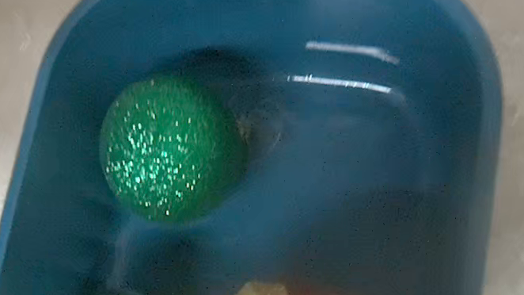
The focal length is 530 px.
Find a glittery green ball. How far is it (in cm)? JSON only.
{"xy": [171, 143], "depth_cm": 20.0}
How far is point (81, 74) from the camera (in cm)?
21.5
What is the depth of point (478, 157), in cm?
15.7
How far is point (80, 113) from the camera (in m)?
0.220
